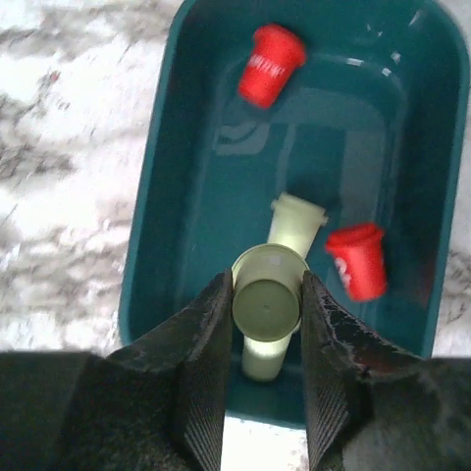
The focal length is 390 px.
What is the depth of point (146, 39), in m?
0.275
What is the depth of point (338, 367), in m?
0.063
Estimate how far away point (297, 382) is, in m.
0.246
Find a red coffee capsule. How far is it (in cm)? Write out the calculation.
Pixel: (278, 54)
Opposite edges: (252, 103), (288, 31)
Apparent size = √((288 − 252)² + (103 − 31)²) = 80 px
Actual size ≈ 4.8 cm
Distance = focal length × actual size ÷ apparent size = 390 × 4.8 ÷ 80 = 23.4 cm
